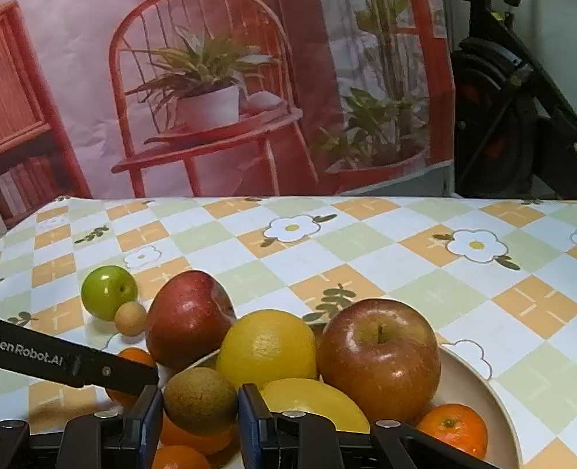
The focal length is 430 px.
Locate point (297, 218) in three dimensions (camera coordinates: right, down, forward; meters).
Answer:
(0.010, -0.016, 0.446)

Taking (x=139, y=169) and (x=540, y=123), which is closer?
(x=139, y=169)

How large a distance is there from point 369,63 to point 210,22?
0.413 meters

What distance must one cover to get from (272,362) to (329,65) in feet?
3.064

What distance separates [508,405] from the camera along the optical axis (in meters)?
0.209

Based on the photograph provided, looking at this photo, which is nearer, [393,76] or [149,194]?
[149,194]

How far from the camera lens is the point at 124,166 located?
886 mm

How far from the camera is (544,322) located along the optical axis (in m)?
0.259

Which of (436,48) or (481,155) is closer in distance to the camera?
(436,48)

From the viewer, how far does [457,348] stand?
255 mm

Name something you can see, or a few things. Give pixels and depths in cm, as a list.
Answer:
- bowl [481,382]: 19.6 cm
- small brown fruit [200,400]: 12.3 cm

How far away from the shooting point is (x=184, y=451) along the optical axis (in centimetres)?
17.8

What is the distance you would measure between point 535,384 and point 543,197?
115.1 centimetres

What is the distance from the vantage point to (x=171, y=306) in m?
0.252

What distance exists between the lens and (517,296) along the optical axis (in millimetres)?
288

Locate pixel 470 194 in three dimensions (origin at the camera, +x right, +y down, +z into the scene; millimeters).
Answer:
(605, -144, 1338)

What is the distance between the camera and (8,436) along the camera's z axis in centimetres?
6.6

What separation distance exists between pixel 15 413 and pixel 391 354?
0.849 ft
